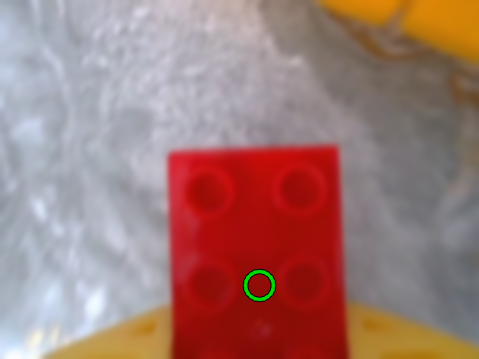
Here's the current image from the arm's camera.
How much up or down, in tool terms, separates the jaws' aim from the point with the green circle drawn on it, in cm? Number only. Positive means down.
-2.1

